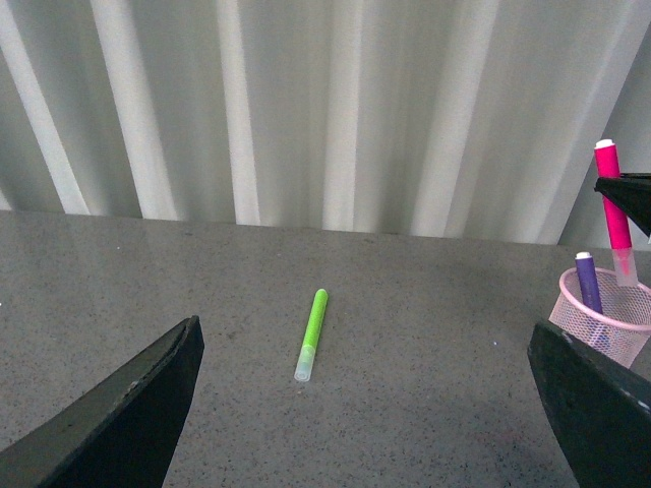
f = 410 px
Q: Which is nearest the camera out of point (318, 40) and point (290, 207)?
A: point (318, 40)
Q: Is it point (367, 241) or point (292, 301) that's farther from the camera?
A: point (367, 241)
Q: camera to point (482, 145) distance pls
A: 58.6 centimeters
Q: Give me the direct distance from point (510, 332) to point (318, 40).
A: 44.6 centimeters
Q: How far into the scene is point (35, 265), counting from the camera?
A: 55.1 centimeters
